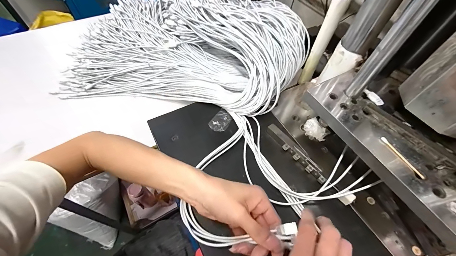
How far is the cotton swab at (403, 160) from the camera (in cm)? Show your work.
Opposite edges: (380, 137), (423, 179)
Real span ≈ 8.5 cm
Span in the image = √((423 − 380)² + (179 − 137)²) = 60 px
Focal length ≈ 200 px
Depth = focal length × real span / span in the image = 200 × 8.5 / 60 = 28.3 cm
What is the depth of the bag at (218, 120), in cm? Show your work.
Opposite edges: (228, 113), (213, 130)
Real span ≈ 5.2 cm
Span in the image = √((228 − 213)² + (130 − 113)²) = 23 px
Depth = focal length × real span / span in the image = 200 × 5.2 / 23 = 45.2 cm
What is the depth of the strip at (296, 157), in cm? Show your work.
Opposite edges: (268, 126), (325, 181)
Real span ≈ 15.9 cm
Span in the image = √((325 − 268)² + (181 − 126)²) = 79 px
Depth = focal length × real span / span in the image = 200 × 15.9 / 79 = 40.3 cm
